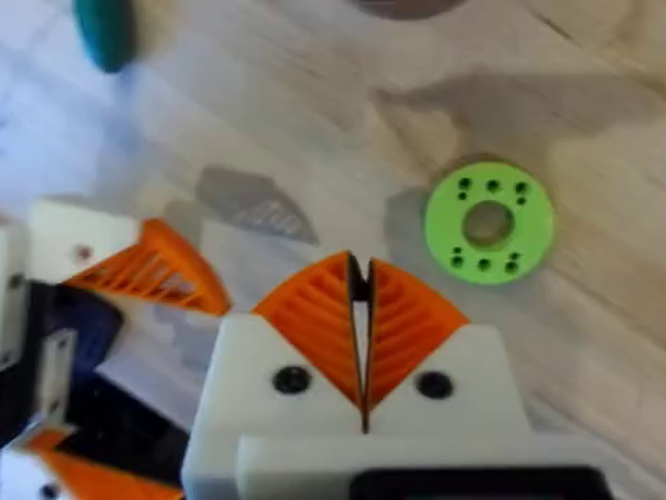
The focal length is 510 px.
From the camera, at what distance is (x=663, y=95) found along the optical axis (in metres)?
0.33

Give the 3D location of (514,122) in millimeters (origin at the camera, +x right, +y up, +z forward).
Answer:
(127, 89, 350)

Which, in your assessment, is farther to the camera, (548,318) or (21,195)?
(21,195)

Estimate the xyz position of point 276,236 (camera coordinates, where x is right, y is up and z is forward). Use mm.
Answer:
(-44, 11, 407)

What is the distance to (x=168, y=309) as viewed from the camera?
1.460 ft

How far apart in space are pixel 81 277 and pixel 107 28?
20.6cm

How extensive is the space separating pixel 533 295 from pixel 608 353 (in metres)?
0.07

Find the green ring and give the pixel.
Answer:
(490, 224)

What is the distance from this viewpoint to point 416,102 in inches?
14.13

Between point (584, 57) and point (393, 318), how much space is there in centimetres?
27.1

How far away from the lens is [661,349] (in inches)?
14.67

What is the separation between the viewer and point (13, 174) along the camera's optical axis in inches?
17.23

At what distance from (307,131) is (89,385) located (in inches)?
12.23

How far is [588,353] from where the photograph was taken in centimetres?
38.4

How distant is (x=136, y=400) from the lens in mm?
483

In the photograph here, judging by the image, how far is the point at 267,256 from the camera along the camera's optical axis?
414mm

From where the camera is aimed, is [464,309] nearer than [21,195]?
Yes

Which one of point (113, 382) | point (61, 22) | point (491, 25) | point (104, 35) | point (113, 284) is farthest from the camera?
point (113, 382)
